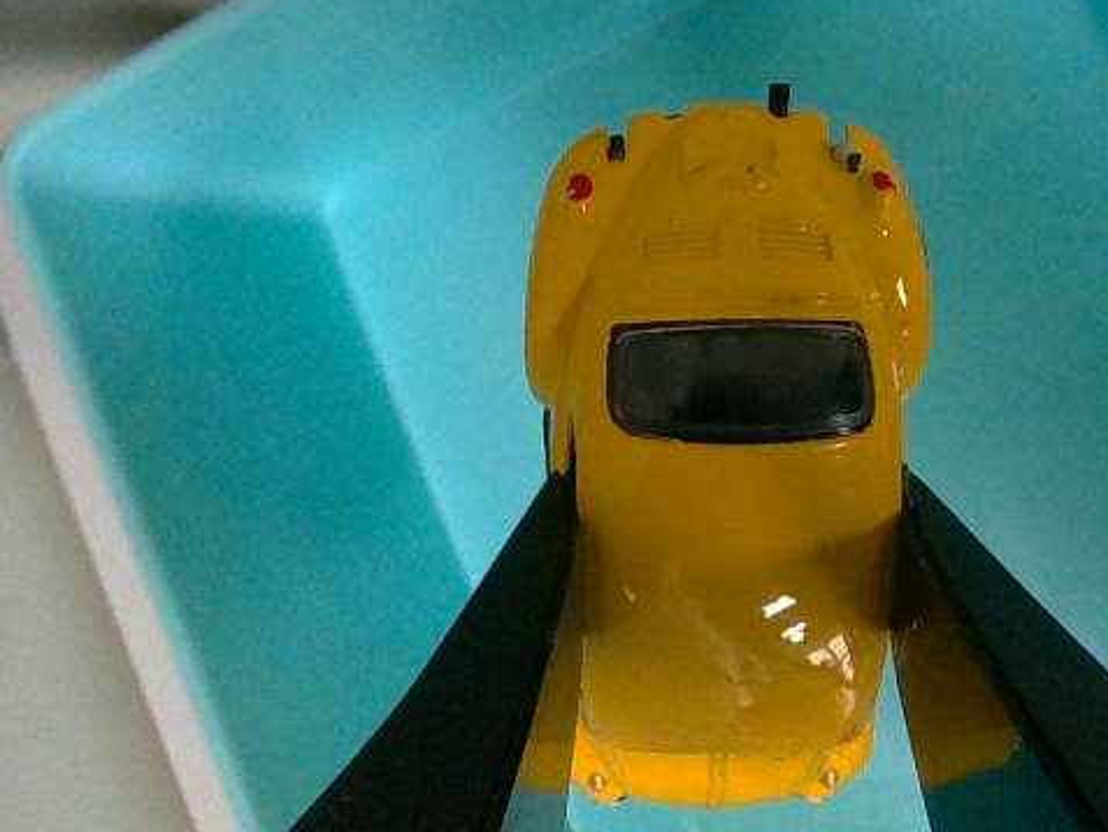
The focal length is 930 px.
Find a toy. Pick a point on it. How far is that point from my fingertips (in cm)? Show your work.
Where the fingertips would meet: pixel (712, 483), depth ~ 10.2 cm
Toy: pixel (730, 486), depth ~ 8.6 cm
Ahead = object depth - fingertip depth = 8.6 - 10.2 = -1.6 cm
Right of the fingertips ~ 0.0 cm
Down from the fingertips ~ -0.3 cm
Straight-line distance = sqrt(ahead**2 + right**2 + down**2) = sqrt((-1.6)**2 + 0.0**2 + (-0.3)**2) = 1.6 cm
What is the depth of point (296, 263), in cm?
27.3
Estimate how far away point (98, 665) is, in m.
0.32
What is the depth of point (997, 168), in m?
0.25
